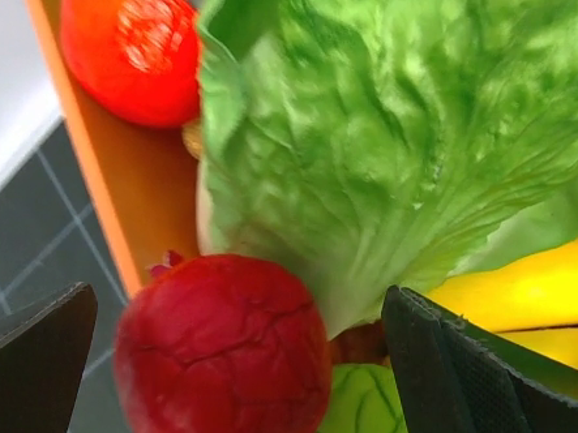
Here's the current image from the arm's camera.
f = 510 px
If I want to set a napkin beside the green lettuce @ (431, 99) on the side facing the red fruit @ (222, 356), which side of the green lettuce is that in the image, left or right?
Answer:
left
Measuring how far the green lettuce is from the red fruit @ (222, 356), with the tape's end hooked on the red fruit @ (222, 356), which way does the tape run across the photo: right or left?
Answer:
right
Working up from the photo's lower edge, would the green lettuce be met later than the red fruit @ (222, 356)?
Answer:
yes
